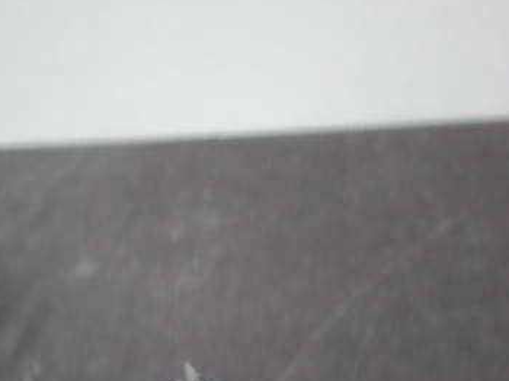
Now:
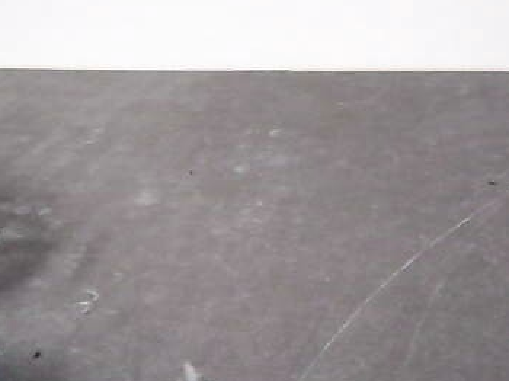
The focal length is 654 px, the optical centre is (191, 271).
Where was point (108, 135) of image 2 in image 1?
[45, 209]
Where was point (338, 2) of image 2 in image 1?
[257, 70]
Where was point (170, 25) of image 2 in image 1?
[101, 99]
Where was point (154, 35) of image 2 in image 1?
[86, 110]
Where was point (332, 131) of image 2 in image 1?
[261, 190]
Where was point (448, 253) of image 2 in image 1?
[376, 300]
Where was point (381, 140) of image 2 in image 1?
[308, 196]
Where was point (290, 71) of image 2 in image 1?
[219, 136]
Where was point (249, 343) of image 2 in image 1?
out of view
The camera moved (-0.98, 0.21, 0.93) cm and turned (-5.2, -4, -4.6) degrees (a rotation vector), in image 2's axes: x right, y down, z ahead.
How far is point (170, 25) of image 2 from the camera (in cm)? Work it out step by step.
Same point in image 1: (101, 99)
Lens distortion: small
Corrected for the turn = (101, 99) rotated by (5.2, 4, 4.6) degrees = (162, 30)
Shift in x = 162 - 170 = -8 px, too small to triangulate
Depth by eye ~ 75.1 cm
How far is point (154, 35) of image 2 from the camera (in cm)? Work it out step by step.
Same point in image 1: (86, 110)
Lens distortion: small
Corrected for the turn = (86, 110) rotated by (5.2, 4, 4.6) degrees = (146, 41)
Shift in x = 146 - 154 = -8 px, too small to triangulate
Depth by eye ~ 76.1 cm
